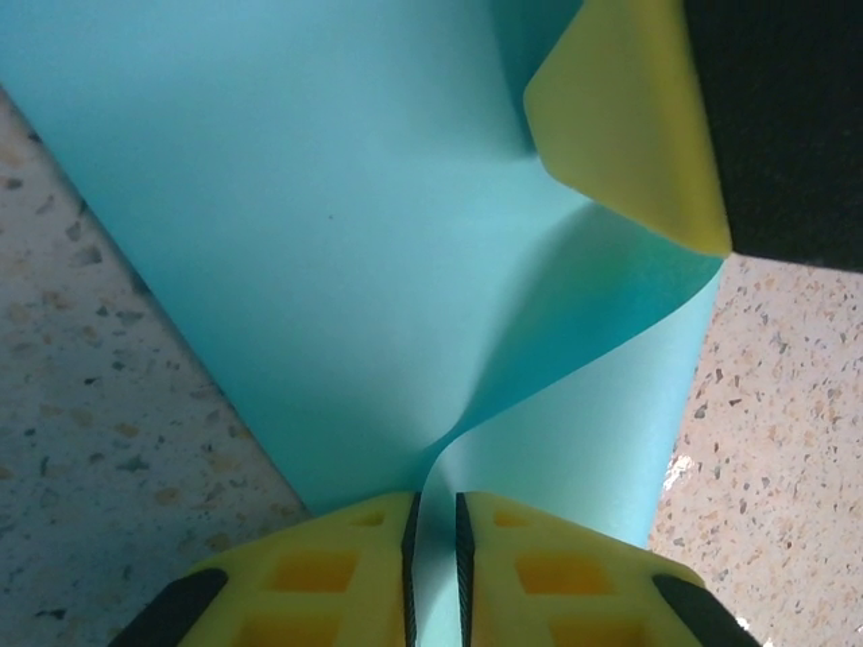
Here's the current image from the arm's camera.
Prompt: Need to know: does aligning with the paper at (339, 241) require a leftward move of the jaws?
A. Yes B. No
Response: A.

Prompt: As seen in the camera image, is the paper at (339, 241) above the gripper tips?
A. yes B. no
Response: A.

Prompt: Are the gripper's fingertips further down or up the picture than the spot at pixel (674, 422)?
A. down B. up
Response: A.

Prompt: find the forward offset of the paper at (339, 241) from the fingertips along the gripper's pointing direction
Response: 1.1 cm

